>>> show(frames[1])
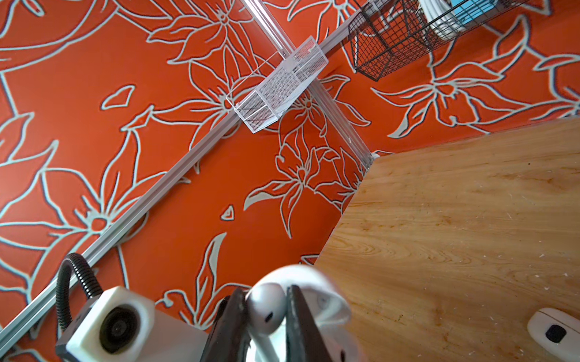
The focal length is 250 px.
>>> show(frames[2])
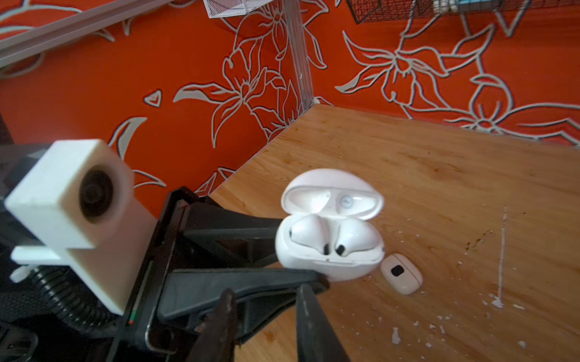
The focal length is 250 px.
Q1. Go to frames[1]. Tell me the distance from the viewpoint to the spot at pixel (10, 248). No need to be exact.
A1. 42 cm

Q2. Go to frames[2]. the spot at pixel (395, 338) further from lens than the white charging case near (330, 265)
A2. yes

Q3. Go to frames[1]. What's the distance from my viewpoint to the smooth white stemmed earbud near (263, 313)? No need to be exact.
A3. 9 cm

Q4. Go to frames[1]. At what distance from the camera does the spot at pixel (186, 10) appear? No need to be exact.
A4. 63 cm

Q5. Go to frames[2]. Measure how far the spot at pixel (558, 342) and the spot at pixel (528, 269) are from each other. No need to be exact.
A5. 8 cm

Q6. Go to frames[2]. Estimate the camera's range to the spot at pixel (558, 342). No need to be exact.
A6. 33 cm

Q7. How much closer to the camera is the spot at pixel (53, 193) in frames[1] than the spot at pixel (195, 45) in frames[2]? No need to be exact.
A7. 10 cm

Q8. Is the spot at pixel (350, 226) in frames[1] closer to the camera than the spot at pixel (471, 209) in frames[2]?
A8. no

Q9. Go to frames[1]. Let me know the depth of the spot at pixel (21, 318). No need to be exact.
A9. 41 cm

